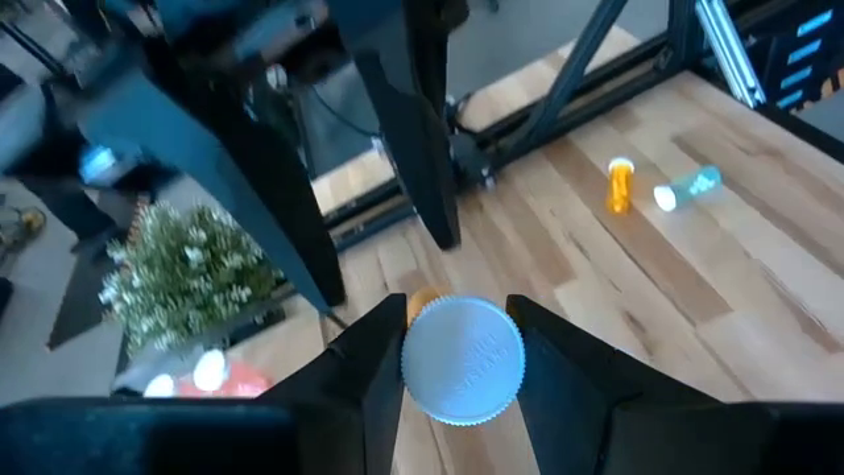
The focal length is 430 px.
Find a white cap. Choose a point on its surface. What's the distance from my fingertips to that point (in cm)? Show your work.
Where the fingertips would meet: at (464, 315), depth: about 11.0 cm
White cap: at (460, 359), depth: about 8.8 cm
Forward = object depth - fingertip depth = 8.8 - 11.0 = -2.2 cm
Right of the fingertips: about -0.3 cm
Down from the fingertips: about 0.5 cm
Straight-line distance = sqrt(forward^2 + right^2 + down^2) = sqrt((-2.2)^2 + (-0.3)^2 + 0.5^2) = 2.3 cm
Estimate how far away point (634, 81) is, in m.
0.578
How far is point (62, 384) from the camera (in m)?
2.012
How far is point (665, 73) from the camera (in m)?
0.569
